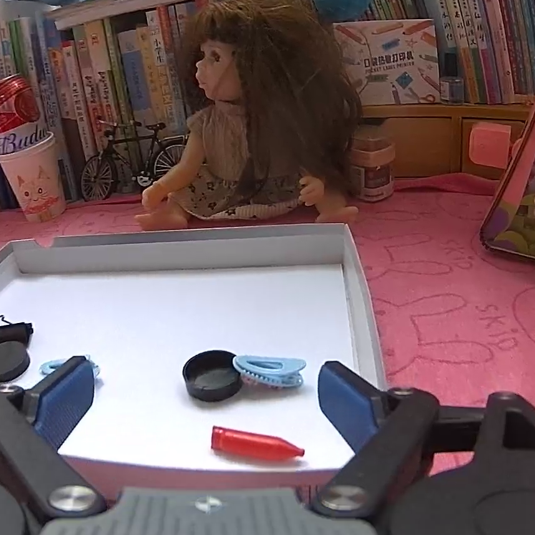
With an aperture of 6 cm, is the gripper wide enough for the black round cap located at [210, 375]?
a. Yes
b. No
=> a.
Taking the light blue hair clip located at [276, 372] as the reference point, is the white cardboard tray located at [134, 302] to the right or to the left in the picture?
a. left
b. right
=> a.
So if the white cardboard tray located at [134, 302] were to go to where the black round cap located at [210, 375] is, what's that move in the camera's left/right, up/down and forward/back?
a. right: 5.7 cm / up: 3.1 cm / back: 9.5 cm
b. left: 5.7 cm / up: 3.1 cm / back: 9.5 cm
c. right: 5.7 cm / down: 3.1 cm / back: 9.5 cm
d. left: 5.7 cm / down: 3.1 cm / back: 9.5 cm
=> c.
